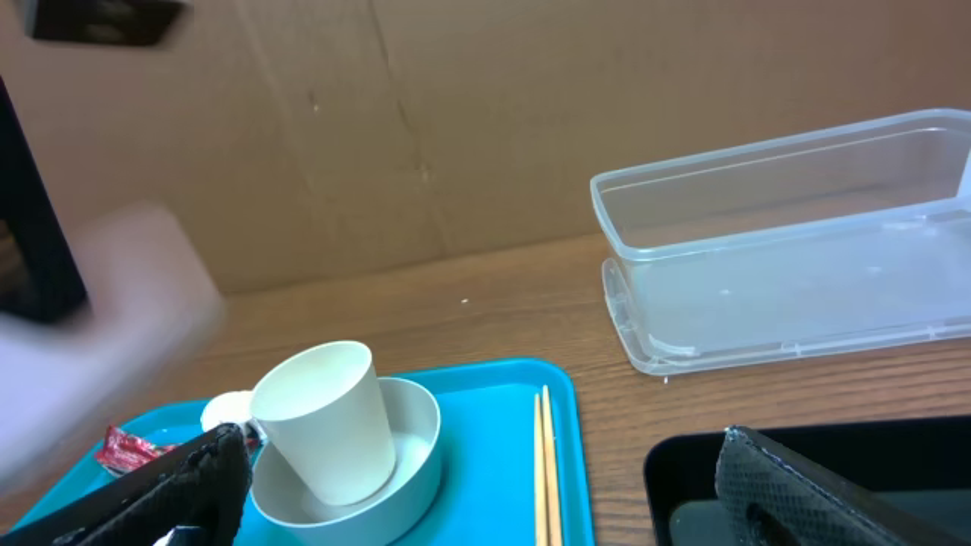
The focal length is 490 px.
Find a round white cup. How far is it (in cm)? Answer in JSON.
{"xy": [319, 411], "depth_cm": 27.3}
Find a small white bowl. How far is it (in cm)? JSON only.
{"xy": [366, 524], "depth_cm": 26.8}
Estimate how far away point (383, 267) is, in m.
0.68
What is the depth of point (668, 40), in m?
0.51
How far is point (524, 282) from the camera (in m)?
0.55
